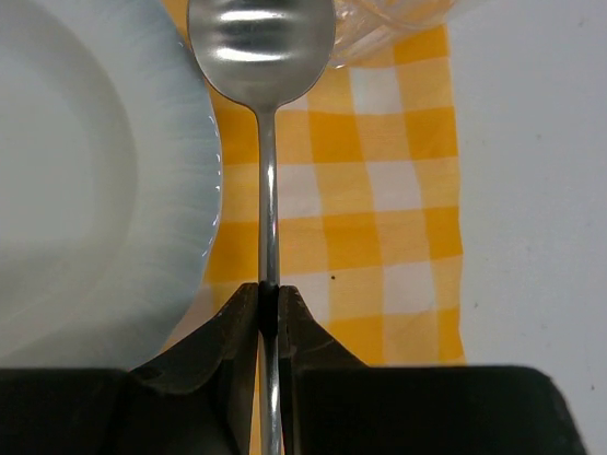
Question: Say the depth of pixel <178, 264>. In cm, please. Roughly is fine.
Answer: Roughly 15 cm

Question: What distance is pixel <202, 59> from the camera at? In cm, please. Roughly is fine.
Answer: Roughly 13 cm

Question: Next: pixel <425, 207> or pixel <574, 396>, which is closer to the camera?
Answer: Pixel <425, 207>

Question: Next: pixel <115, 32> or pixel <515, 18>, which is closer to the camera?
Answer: Pixel <115, 32>

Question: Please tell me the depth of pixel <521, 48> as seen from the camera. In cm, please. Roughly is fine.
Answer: Roughly 27 cm

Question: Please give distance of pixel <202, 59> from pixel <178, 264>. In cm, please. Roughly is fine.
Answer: Roughly 7 cm

